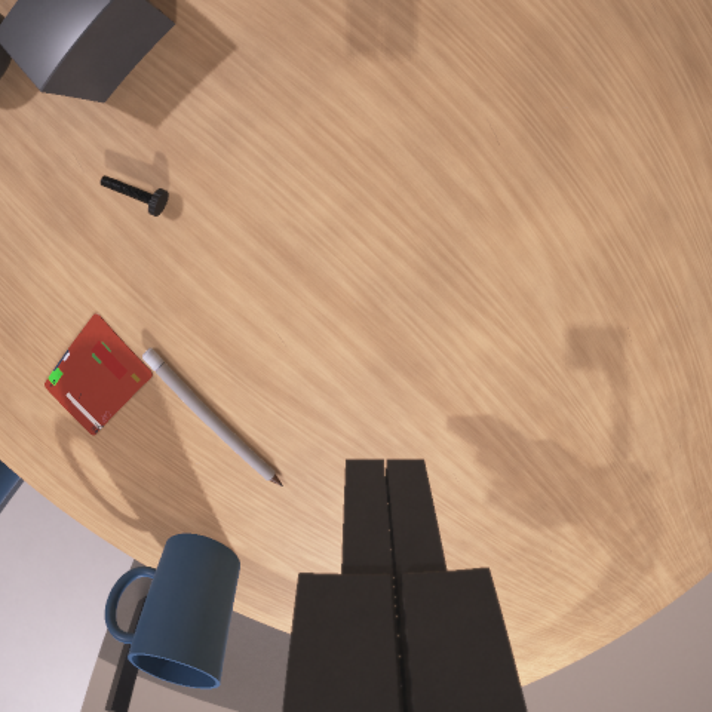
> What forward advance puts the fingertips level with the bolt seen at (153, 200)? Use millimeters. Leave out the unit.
71
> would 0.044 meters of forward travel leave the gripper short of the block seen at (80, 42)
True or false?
False.
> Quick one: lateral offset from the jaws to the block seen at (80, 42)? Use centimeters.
12.2 to the left
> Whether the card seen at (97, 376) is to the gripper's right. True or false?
False.
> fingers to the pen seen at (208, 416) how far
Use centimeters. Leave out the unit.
13.4
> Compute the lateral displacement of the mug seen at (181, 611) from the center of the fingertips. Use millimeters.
137 to the left
